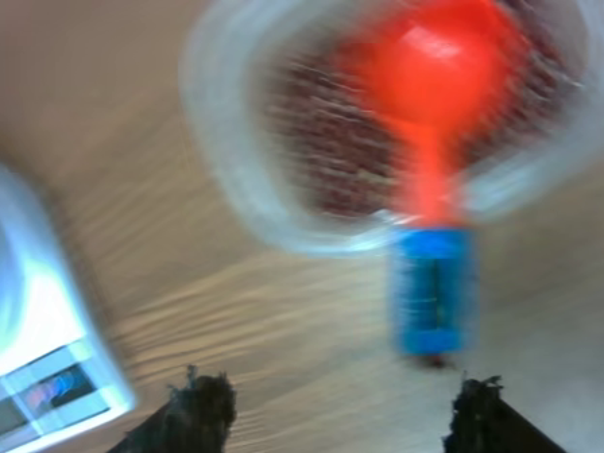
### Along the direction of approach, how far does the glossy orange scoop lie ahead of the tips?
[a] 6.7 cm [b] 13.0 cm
b

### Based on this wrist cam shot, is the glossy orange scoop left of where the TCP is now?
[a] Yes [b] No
b

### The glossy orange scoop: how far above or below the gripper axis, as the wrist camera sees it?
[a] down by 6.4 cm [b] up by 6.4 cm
b

